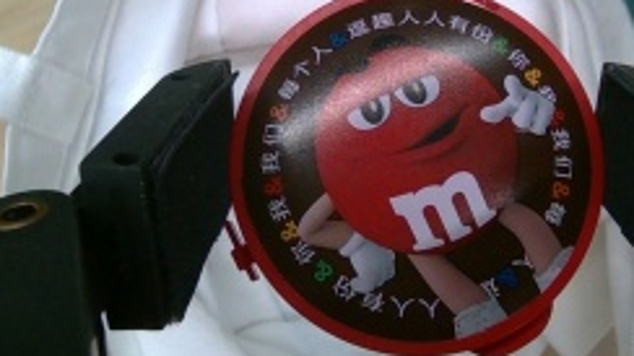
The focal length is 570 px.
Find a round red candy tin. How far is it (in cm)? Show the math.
Position in the image: (414, 154)
Edges: (232, 170), (601, 170)
Size in pixels = 601 - 232 = 369 px
Actual size ≈ 6.0 cm
Distance = focal length × actual size / size in pixels = 570 × 6.0 / 369 = 9.3 cm
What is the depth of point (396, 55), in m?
0.092
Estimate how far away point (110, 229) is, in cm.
7.0
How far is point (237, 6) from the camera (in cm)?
26.4
